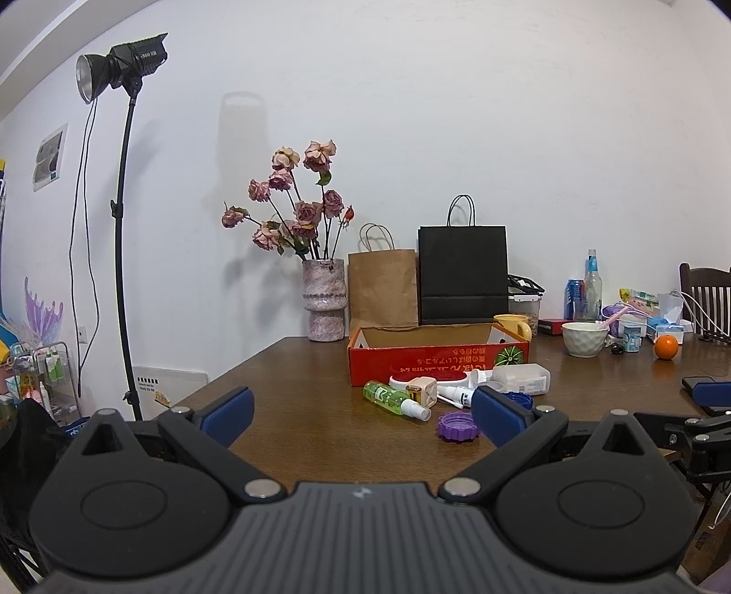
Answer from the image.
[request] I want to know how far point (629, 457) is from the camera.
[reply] It's about 5.6 centimeters away.
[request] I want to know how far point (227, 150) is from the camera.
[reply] It's about 108.9 centimeters away.
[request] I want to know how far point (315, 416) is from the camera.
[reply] It's about 47.3 centimeters away.
